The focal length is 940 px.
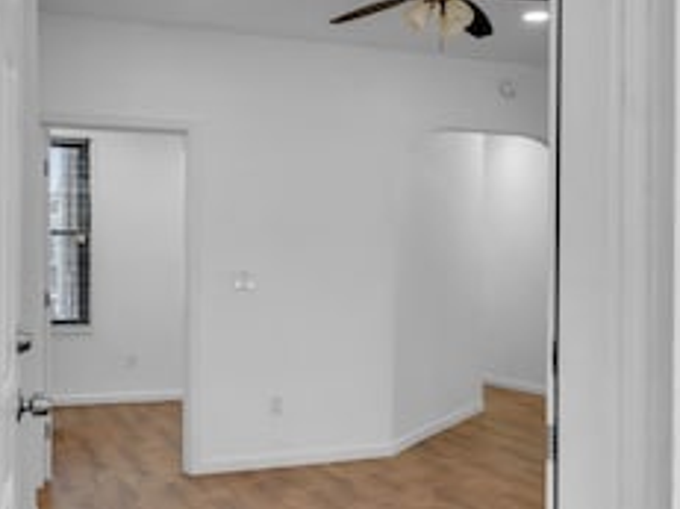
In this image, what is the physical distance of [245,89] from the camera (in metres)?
5.92

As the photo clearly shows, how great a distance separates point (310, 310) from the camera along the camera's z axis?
607 cm

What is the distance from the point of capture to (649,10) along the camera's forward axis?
4.16 feet

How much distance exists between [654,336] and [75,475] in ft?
17.0

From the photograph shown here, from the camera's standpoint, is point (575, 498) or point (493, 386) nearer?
point (575, 498)

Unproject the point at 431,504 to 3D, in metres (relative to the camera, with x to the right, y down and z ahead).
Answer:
(0.51, 1.35, 5.02)

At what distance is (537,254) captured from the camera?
9317 mm

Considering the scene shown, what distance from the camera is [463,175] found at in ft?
25.4

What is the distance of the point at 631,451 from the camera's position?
128 centimetres

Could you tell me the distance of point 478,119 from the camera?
6.56m

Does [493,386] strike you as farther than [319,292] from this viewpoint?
Yes

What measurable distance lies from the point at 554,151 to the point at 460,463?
4.81 m

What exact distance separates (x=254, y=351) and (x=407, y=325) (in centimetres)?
114

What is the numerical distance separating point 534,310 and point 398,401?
3.15m

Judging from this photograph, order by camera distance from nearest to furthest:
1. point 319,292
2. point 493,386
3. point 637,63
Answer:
point 637,63 → point 319,292 → point 493,386

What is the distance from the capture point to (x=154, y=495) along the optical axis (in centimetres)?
537

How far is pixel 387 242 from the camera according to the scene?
20.5 feet

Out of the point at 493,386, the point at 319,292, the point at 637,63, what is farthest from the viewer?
the point at 493,386

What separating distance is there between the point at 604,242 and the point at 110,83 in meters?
4.79

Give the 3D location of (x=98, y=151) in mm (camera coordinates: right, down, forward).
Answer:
(-2051, -900, 8741)

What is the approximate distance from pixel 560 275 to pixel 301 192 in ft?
15.3

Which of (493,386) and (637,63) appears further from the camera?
(493,386)

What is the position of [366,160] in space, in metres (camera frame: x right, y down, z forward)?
(0.20, -0.61, 6.20)
